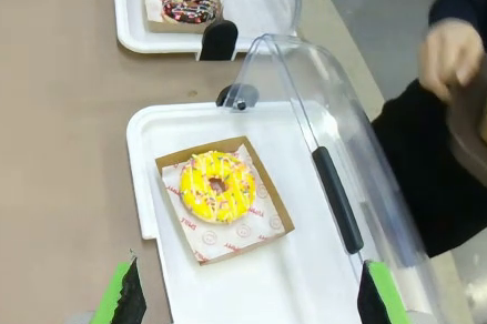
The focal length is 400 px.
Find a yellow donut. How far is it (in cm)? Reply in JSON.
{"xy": [211, 170], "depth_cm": 48.9}
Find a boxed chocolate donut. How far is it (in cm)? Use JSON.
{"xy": [181, 0], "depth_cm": 62.8}
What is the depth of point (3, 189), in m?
0.434
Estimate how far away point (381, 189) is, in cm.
36.0
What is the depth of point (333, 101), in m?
0.413
